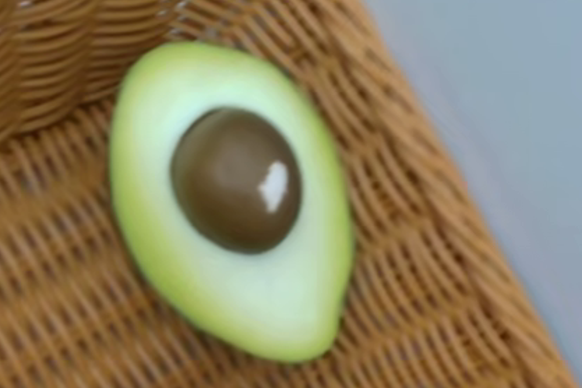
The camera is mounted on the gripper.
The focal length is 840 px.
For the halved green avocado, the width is 6.0 cm.
